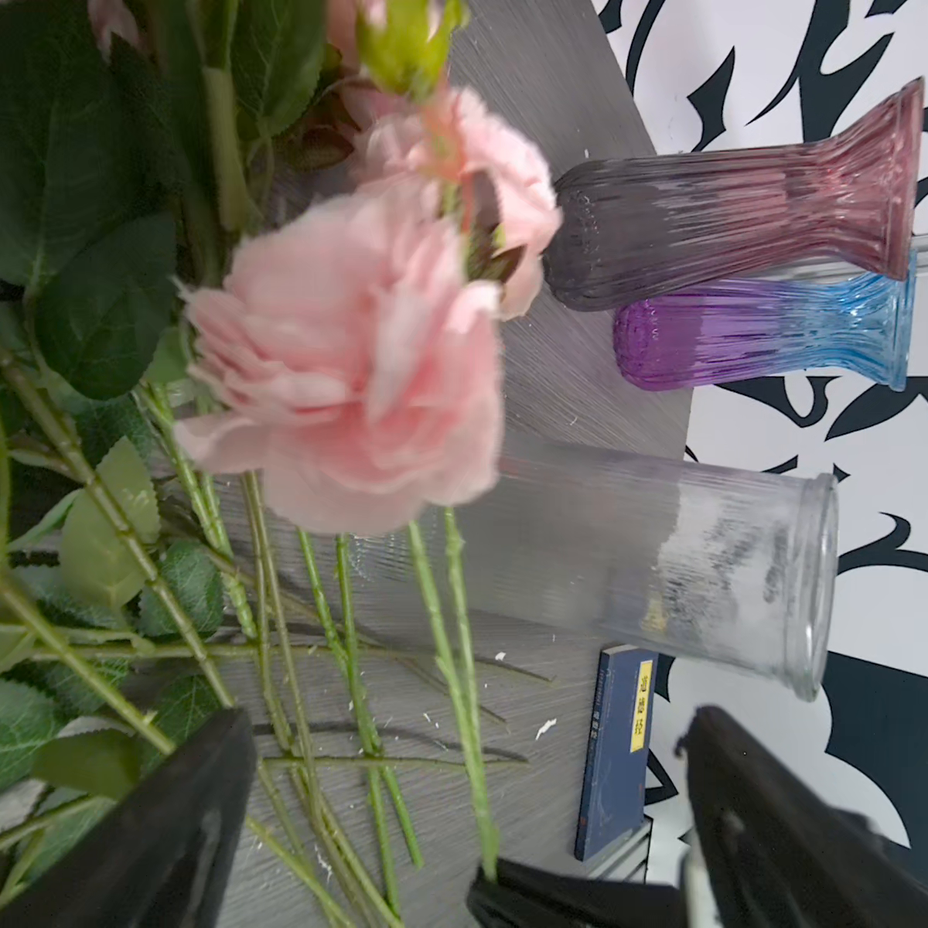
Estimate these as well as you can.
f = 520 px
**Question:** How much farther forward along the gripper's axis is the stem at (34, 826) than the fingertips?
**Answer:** 3.4 cm

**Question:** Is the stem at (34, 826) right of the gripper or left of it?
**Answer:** left

